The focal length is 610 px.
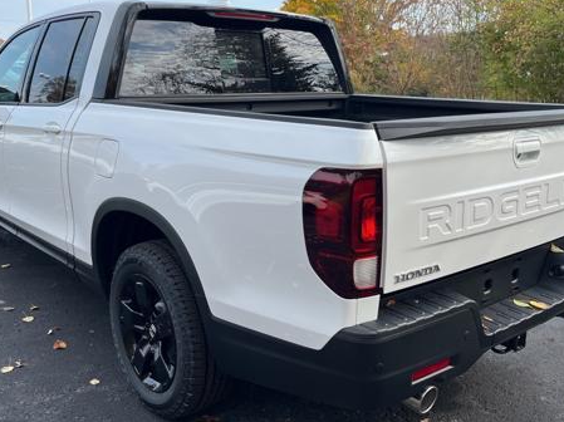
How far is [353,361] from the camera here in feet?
6.62

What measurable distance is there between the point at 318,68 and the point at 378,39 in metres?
15.2

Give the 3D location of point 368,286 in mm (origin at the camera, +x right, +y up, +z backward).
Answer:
(291, -254, -2035)

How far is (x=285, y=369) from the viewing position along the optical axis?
224 cm

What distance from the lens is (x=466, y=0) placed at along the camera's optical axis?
52.9ft

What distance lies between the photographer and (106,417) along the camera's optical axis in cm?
298

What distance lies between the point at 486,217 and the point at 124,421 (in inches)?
76.0

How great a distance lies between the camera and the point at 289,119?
2.15 m

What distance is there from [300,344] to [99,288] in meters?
1.57

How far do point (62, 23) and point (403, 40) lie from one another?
15.6 metres

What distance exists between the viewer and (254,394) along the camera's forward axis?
10.5 feet

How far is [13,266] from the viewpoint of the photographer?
515 cm

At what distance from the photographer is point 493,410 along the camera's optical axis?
10.1 feet

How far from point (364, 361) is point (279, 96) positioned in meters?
2.26

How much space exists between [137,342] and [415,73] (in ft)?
51.9

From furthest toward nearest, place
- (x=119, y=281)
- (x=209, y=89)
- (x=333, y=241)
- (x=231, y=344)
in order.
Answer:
(x=209, y=89), (x=119, y=281), (x=231, y=344), (x=333, y=241)

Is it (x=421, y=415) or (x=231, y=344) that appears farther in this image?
(x=421, y=415)

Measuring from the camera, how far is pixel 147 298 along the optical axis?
291 centimetres

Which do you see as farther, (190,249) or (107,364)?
(107,364)

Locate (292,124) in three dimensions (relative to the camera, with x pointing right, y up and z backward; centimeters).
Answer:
(4, 30, -212)

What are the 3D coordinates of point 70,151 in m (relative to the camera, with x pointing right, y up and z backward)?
(-1.13, 0.32, -3.29)

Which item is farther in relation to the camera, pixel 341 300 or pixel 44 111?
pixel 44 111

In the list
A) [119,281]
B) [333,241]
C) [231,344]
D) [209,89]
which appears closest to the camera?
[333,241]
